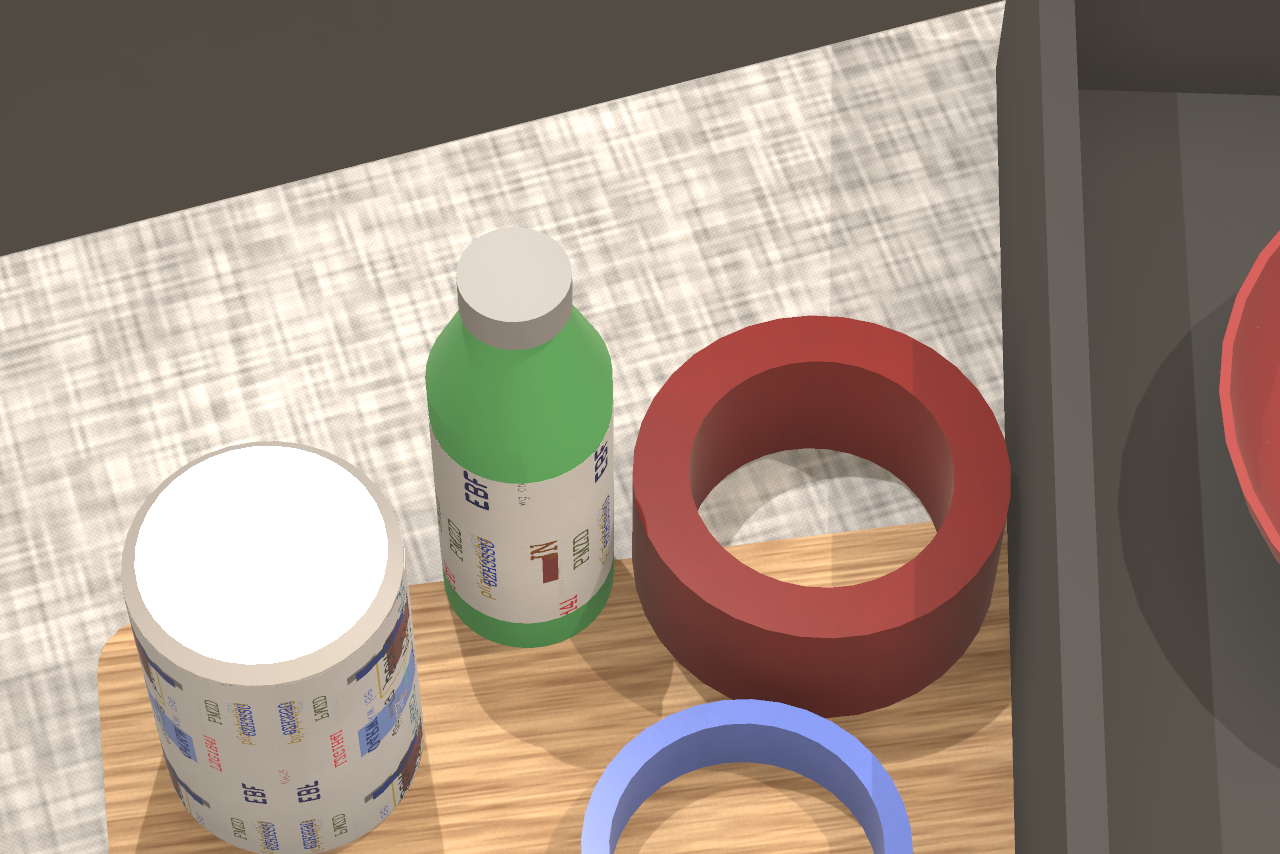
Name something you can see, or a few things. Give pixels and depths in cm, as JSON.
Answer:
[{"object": "can", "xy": [277, 645], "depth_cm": 87.6}]

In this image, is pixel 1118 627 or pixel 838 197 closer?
pixel 1118 627

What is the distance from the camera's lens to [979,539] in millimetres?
965

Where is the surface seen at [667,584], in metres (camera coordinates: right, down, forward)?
(0.008, 0.045, 0.969)

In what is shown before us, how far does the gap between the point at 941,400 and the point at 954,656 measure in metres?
0.075

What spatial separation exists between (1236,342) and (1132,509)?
66 mm

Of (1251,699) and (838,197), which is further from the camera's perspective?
(838,197)

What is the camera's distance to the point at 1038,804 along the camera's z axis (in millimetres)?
906

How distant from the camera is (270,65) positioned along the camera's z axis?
6.896 feet

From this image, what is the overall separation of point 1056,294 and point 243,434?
0.265 meters

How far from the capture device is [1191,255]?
1.073 metres

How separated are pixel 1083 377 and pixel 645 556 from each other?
145 millimetres

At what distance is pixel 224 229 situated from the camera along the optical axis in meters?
1.084

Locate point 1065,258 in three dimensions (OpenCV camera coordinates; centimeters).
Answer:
(11.6, -4.6, 92.9)

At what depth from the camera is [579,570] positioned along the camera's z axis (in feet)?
3.192

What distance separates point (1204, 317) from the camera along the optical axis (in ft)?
3.479

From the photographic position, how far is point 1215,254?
107.3cm

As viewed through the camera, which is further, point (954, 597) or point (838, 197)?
point (838, 197)
